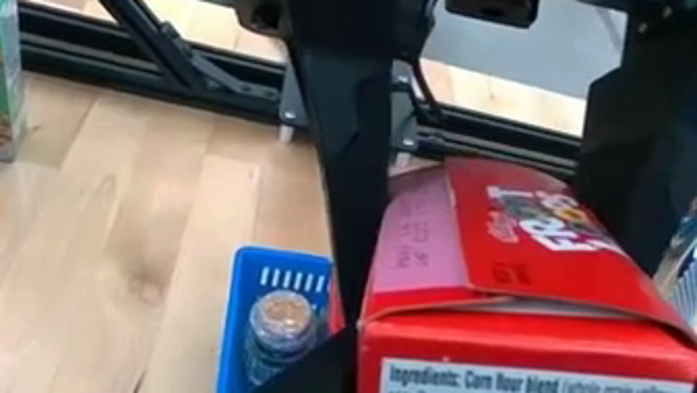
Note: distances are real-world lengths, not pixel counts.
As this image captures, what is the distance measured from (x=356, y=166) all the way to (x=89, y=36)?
564 millimetres

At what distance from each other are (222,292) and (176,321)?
1.49 inches

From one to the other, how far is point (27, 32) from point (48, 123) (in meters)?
0.11

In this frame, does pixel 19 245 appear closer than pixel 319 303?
No

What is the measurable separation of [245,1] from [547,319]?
0.293ft

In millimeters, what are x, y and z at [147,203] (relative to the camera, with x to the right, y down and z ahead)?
(-143, 6, 514)

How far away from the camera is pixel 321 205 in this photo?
1.827 ft

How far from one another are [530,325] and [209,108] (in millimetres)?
559

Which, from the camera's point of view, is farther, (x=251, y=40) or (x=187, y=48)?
(x=251, y=40)

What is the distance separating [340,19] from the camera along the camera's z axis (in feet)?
0.38

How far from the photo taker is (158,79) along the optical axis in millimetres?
602

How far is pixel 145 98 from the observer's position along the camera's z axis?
607 millimetres

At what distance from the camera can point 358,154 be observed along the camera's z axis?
0.388 feet

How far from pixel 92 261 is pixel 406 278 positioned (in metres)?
0.41

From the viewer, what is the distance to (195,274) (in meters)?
0.47

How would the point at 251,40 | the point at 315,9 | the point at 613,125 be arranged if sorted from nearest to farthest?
the point at 315,9 < the point at 613,125 < the point at 251,40

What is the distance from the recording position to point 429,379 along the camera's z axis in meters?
0.08

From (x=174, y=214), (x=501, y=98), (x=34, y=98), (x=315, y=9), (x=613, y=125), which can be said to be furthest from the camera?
(x=501, y=98)

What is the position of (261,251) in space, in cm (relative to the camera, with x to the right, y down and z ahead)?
(-5.2, 3.4, 42.2)

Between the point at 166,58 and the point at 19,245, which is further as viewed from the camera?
the point at 166,58

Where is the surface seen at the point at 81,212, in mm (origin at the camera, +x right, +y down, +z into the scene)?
(-182, 12, 494)

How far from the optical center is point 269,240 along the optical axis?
0.52 m

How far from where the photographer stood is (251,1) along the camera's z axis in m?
0.14
